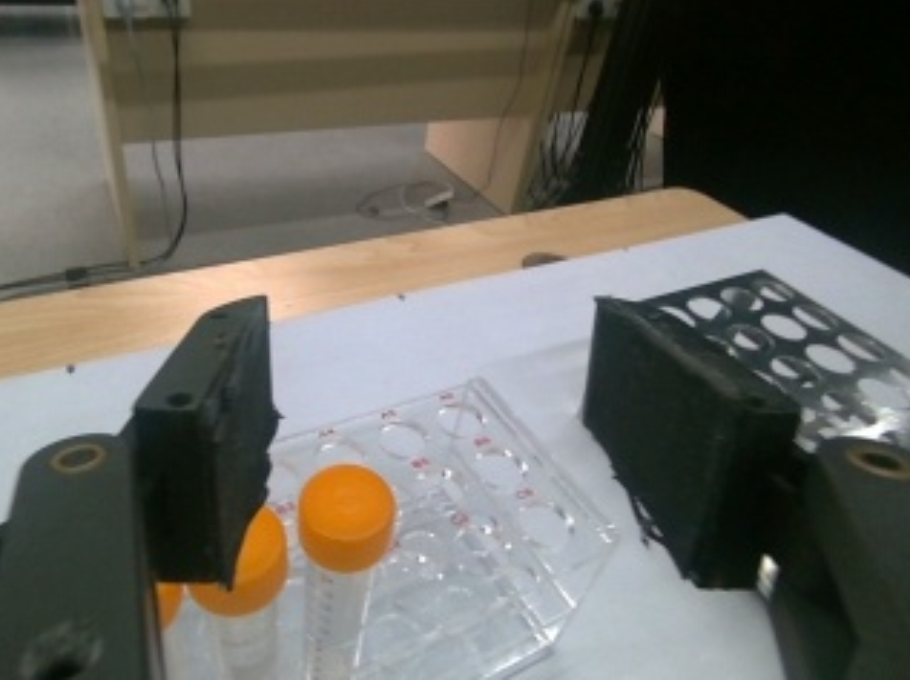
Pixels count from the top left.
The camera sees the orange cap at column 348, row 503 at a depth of 13 cm.
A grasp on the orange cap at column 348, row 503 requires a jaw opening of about 2 cm.
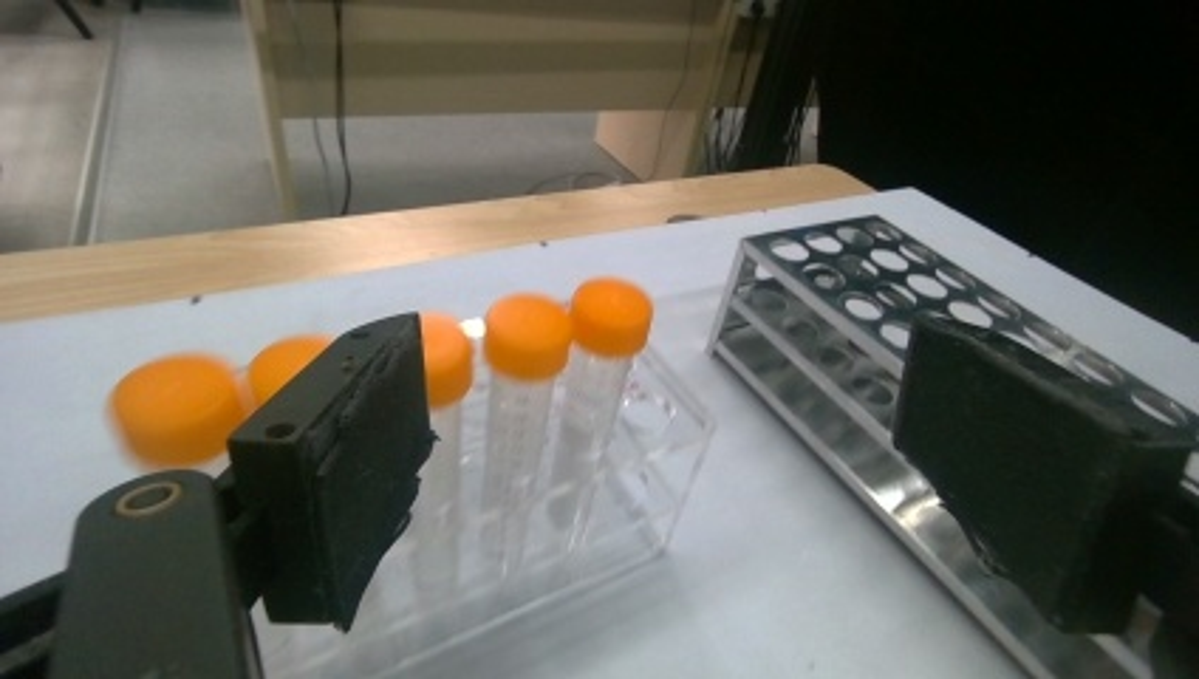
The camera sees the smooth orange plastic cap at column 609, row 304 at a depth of 15 cm.
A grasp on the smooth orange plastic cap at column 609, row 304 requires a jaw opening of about 2 cm.
